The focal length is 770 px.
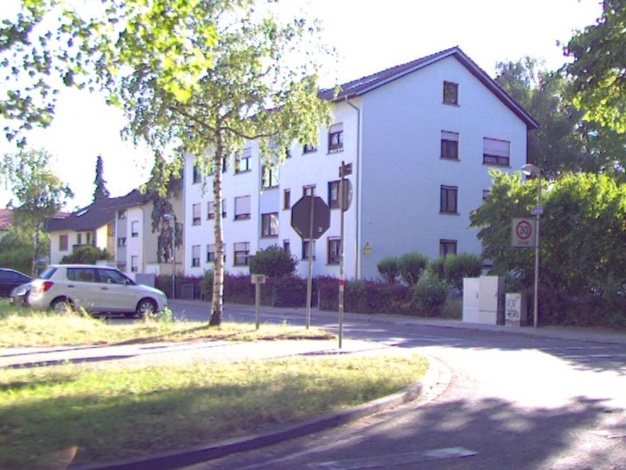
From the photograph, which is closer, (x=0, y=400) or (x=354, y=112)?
(x=0, y=400)

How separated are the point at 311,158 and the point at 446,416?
3497 cm

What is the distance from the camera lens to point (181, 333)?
49.1 ft

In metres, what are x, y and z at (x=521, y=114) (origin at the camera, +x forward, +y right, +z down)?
(45.13, 12.16, -6.70)

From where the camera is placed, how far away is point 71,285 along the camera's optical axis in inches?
847

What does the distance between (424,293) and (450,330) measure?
6705 millimetres

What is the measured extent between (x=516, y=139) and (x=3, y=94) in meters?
38.2

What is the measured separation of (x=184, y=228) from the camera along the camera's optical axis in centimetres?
5526

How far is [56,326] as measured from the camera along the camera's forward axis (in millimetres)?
15407

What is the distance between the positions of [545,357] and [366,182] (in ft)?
86.1

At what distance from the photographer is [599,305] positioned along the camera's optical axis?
71.3 feet

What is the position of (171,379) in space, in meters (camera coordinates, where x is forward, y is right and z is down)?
(8.83, -1.63, 1.60)

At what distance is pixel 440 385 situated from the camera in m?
9.55

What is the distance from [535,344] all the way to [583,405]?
8376 millimetres

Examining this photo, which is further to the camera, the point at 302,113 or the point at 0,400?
the point at 302,113

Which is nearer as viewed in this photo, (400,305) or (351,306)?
(400,305)

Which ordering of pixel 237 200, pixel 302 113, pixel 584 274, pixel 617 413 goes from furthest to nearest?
pixel 237 200 > pixel 584 274 > pixel 302 113 > pixel 617 413

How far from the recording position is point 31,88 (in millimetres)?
10563

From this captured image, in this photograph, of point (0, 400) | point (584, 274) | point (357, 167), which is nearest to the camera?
point (0, 400)

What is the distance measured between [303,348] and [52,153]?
765 inches

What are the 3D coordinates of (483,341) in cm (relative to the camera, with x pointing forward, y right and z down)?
(1703, 381, 227)

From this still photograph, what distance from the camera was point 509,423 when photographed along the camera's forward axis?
24.0 feet

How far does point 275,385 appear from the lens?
8358 mm
